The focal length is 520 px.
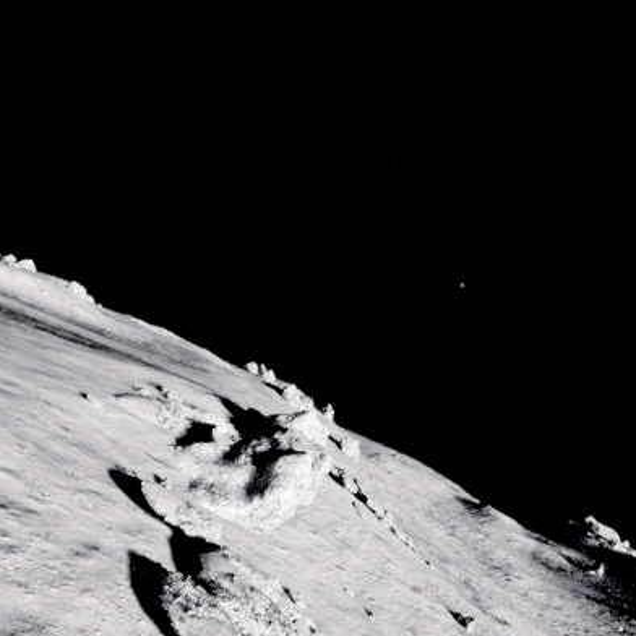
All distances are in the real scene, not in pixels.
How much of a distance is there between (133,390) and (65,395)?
13.4ft

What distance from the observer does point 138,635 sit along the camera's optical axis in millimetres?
6615

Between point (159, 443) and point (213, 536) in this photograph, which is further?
point (159, 443)

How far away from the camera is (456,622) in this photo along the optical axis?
60.1 ft

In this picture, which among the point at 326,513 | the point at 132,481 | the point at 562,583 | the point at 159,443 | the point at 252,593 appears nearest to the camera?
the point at 252,593

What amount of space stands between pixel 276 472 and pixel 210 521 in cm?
359

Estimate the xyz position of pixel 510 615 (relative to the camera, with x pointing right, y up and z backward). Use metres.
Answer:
(13.89, -21.71, -33.42)

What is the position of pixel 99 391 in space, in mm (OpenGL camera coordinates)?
(-6113, -2313, -15695)

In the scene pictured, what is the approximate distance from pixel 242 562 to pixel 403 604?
31.6ft

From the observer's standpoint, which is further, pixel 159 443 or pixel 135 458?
pixel 159 443

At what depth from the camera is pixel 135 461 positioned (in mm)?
12785

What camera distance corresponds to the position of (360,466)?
64.0 metres

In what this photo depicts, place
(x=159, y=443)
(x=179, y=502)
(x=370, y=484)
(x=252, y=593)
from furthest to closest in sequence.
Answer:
(x=370, y=484), (x=159, y=443), (x=179, y=502), (x=252, y=593)

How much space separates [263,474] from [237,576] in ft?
18.0

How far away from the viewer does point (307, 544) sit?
15.6m

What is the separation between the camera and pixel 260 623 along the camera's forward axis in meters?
8.13

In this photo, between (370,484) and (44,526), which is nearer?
(44,526)

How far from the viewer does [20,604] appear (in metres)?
5.96

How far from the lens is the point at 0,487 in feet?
26.7

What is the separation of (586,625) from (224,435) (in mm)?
51698

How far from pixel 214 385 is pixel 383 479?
3187 cm

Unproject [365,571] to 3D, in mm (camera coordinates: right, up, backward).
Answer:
(1681, -8938, -16922)

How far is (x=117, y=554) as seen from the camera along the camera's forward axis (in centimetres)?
822
